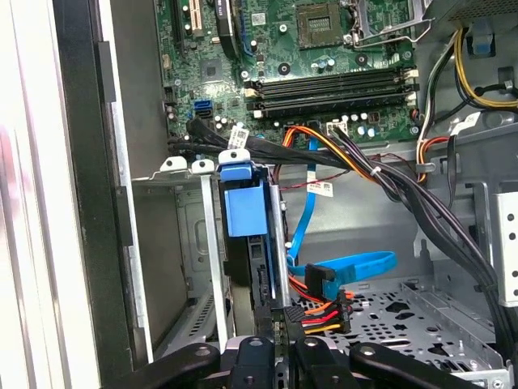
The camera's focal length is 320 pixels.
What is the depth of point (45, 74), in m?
0.34
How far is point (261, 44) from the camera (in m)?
0.31
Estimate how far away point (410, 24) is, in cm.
28.8
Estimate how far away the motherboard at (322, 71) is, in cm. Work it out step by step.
Physical size ≈ 24.2 cm
Edge pixels: (162, 71), (416, 71)
Size in the image = 416 - 162 = 254 px
Depth = focal length * physical size / size in the image = 320 * 24.2 / 254 = 30.5 cm
